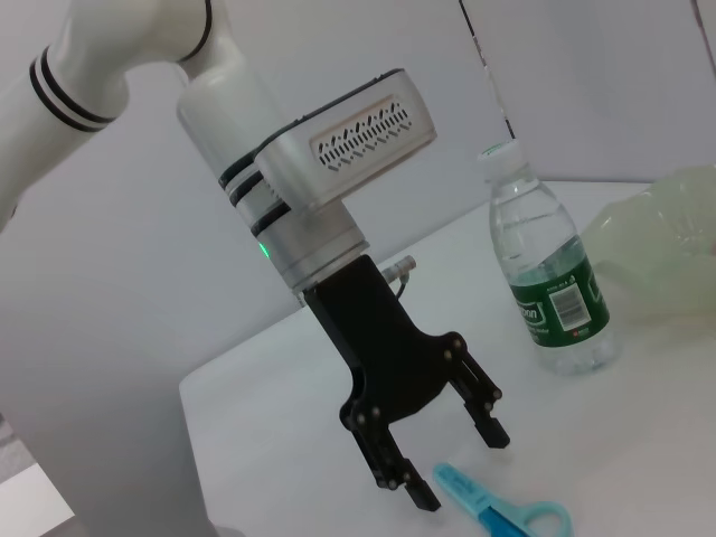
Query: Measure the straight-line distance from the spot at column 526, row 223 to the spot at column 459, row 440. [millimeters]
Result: 167
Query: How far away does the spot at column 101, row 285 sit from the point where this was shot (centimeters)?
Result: 87
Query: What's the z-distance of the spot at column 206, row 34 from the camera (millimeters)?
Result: 408
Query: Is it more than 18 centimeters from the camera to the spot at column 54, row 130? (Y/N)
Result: Y.
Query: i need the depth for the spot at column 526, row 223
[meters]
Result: 0.48
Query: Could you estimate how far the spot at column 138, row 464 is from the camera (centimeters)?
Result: 92
